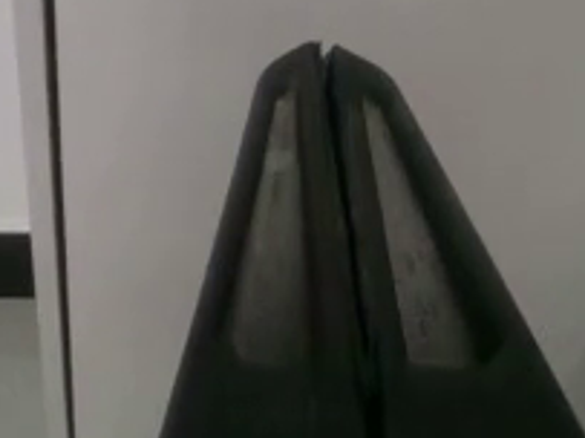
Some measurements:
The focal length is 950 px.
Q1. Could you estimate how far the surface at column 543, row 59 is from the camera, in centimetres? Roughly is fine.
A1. 23

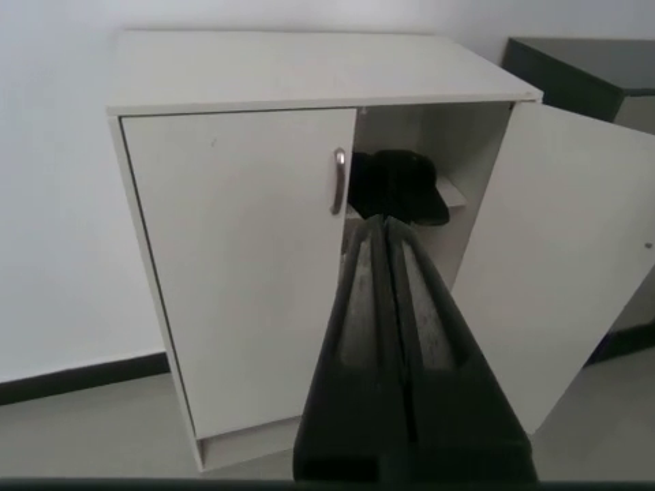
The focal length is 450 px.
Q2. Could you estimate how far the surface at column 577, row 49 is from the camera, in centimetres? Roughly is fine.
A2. 58

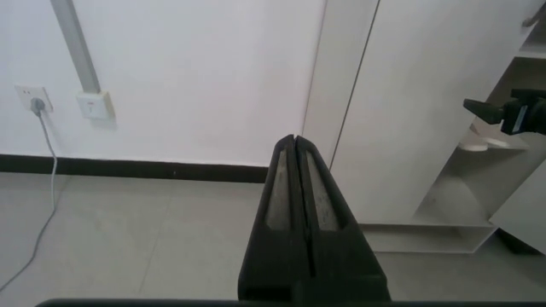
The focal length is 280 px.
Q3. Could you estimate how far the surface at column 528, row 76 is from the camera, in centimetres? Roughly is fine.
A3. 50

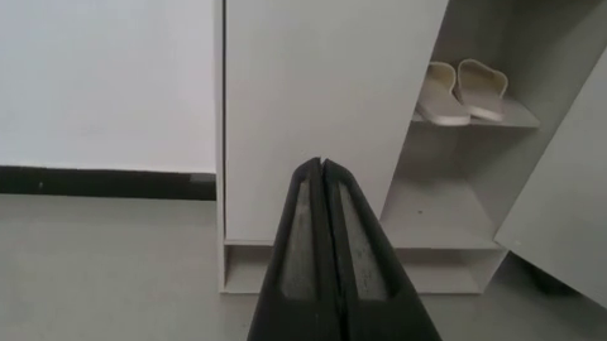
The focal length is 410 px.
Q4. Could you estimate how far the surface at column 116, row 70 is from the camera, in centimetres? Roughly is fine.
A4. 56

